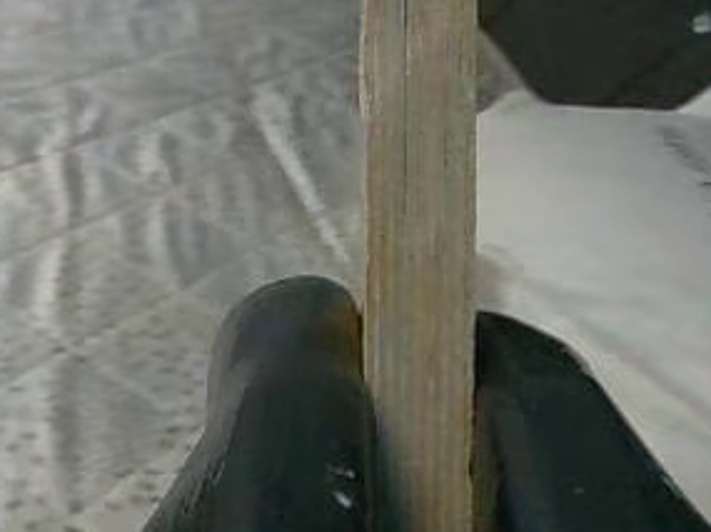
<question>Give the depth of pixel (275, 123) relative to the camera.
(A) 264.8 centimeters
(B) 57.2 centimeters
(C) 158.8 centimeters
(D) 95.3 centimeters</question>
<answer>(D) 95.3 centimeters</answer>
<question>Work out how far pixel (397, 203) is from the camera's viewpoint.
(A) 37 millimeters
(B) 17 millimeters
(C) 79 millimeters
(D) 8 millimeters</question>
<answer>(C) 79 millimeters</answer>
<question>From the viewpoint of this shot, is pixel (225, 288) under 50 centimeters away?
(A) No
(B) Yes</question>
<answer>(A) No</answer>
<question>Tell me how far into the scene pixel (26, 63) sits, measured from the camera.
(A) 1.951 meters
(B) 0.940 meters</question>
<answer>(B) 0.940 meters</answer>
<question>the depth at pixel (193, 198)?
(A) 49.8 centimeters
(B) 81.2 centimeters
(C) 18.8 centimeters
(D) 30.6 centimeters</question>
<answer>(B) 81.2 centimeters</answer>
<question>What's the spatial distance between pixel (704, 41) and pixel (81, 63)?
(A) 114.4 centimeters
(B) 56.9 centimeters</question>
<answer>(B) 56.9 centimeters</answer>
